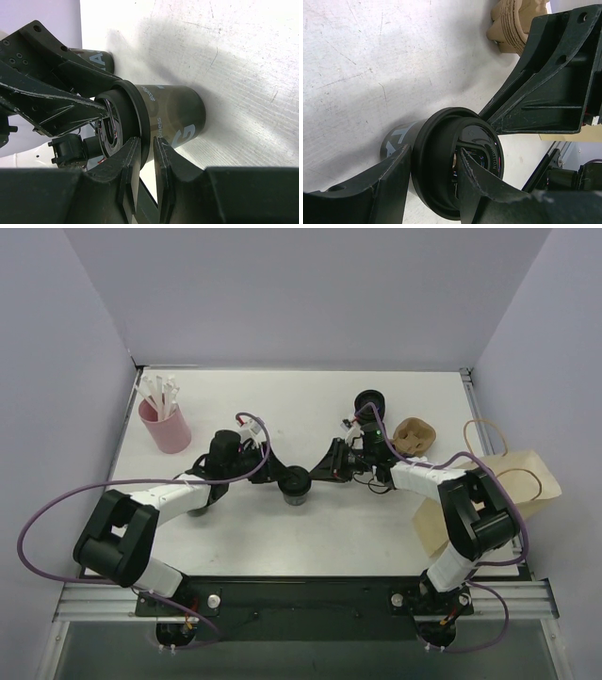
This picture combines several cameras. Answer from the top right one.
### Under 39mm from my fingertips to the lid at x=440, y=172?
yep

